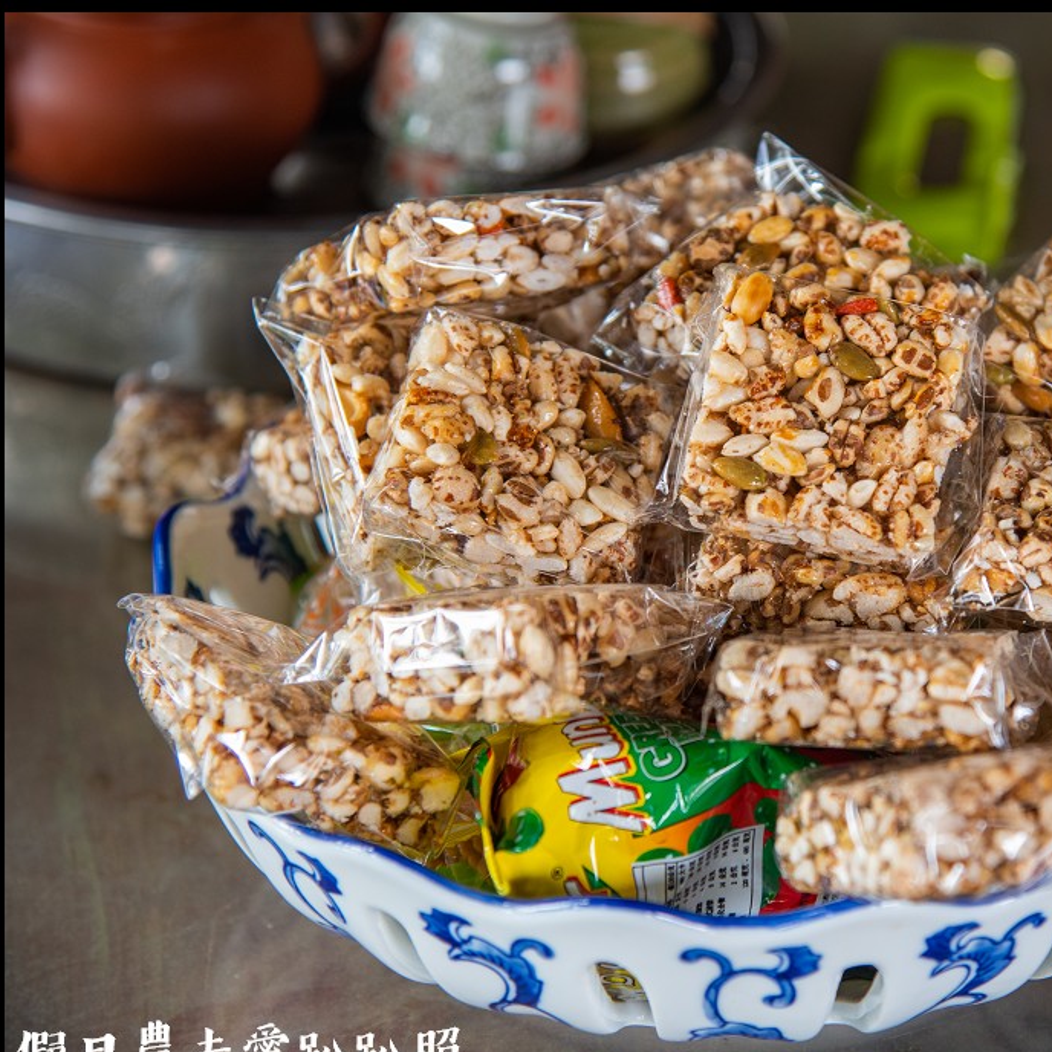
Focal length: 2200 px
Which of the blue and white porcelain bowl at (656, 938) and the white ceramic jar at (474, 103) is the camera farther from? the white ceramic jar
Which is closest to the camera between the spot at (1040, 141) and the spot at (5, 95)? the spot at (5, 95)
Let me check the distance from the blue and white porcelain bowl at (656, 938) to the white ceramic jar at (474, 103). ~344mm
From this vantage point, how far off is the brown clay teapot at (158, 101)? ~643mm
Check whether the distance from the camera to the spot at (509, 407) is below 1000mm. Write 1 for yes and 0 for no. 1
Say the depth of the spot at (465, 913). ~428mm
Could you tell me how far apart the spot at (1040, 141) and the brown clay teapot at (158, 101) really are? ~366mm
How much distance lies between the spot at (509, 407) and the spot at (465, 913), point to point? ~110mm
